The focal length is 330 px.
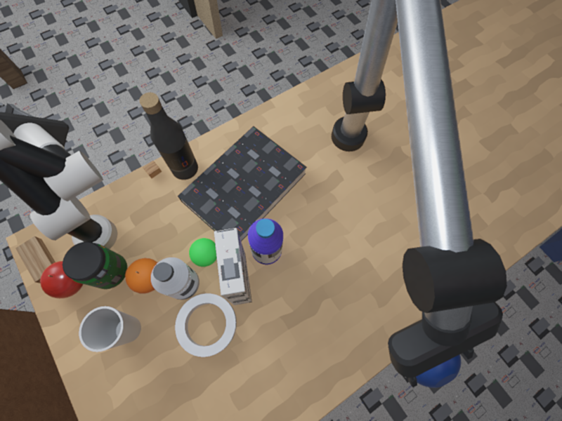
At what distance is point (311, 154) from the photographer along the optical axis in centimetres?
76.3

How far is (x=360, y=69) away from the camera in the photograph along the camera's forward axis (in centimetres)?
58.4

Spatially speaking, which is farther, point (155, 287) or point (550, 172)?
point (550, 172)

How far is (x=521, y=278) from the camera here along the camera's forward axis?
1.45 meters

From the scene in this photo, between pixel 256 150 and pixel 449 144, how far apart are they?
0.47 meters

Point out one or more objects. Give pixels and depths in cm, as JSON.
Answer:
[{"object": "ball", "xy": [203, 252], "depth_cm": 62.0}, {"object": "box", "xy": [232, 267], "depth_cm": 48.9}, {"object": "block", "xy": [152, 169], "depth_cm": 71.8}, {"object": "bottle", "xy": [175, 278], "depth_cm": 54.6}]

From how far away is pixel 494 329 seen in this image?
1.272ft

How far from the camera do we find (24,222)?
1483 mm

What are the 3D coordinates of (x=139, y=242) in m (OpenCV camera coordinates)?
(-0.292, 0.066, 0.680)

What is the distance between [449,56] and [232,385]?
94.7 centimetres

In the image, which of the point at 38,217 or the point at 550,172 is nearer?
the point at 38,217

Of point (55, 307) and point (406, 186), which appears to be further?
point (406, 186)

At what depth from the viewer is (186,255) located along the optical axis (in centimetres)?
67.3

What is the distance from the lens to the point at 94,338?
54.6cm

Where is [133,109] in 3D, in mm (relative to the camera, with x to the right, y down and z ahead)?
(-767, -527, 1711)

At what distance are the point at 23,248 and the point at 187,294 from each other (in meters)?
0.34

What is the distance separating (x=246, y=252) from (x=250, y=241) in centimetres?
11.0

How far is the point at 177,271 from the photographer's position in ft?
1.81
